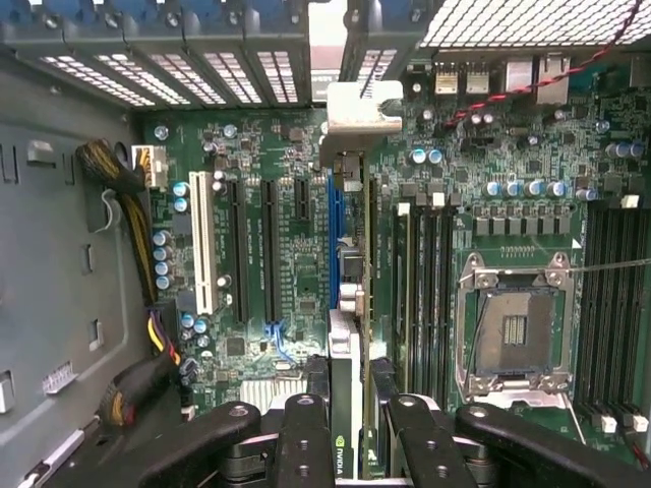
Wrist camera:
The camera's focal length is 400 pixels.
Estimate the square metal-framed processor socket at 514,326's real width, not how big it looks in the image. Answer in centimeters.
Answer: It's about 7.7 cm across.
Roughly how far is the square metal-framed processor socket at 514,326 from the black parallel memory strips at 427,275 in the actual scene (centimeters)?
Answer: Around 6.9 cm.
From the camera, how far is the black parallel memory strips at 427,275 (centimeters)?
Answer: 25.4 cm.
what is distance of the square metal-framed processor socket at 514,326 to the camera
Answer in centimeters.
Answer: Around 26.2 cm.
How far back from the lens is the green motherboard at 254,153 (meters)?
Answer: Close to 0.246 m.
